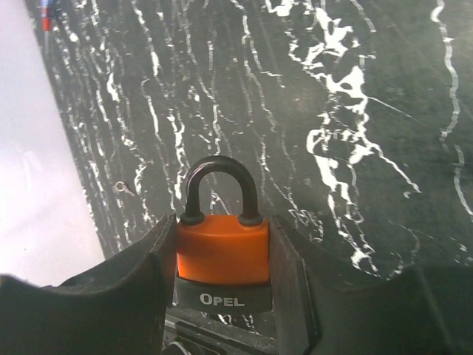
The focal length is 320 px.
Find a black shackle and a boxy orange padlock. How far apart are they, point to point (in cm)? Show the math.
Black shackle: pixel (217, 163), depth ≈ 13.9 cm
Boxy orange padlock: pixel (222, 280), depth ≈ 14.2 cm
Gap across the image ≈ 5.2 cm
Depth gap = 14.2 - 13.9 = 0.3 cm
Distance = √(gap across the image² + depth gap²) = √(5.2² + 0.3²) = 5.2 cm
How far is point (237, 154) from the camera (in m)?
0.327
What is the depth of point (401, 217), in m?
0.227
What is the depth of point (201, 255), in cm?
14.1
